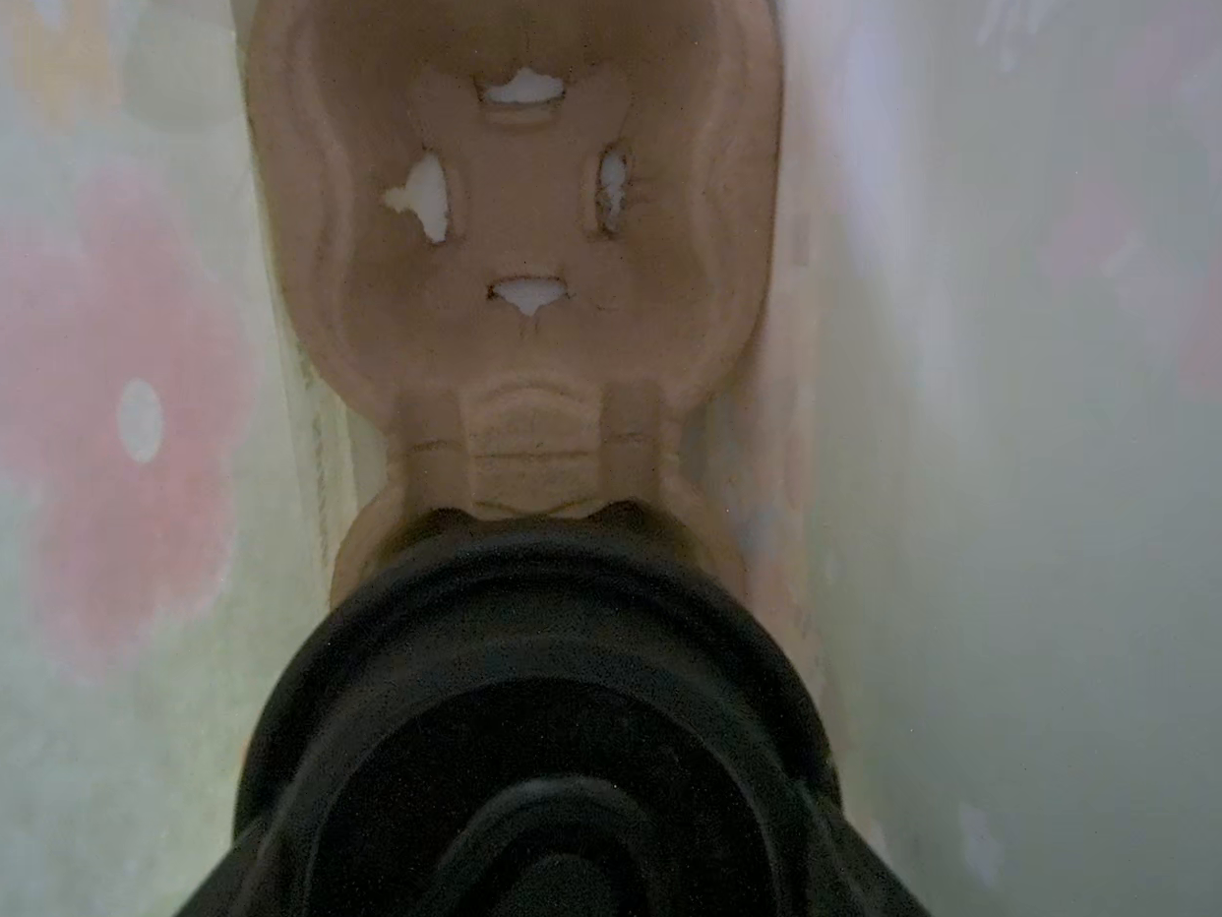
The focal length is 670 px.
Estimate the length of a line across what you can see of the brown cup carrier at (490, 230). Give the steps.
Physical span ≈ 10.7 cm
Opposite edges: (275, 236), (770, 224)
Span in pixels = √((770 - 275)² + (236 - 224)²) = 495 px
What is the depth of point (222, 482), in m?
0.126
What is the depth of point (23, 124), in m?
0.083
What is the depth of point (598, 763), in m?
0.076
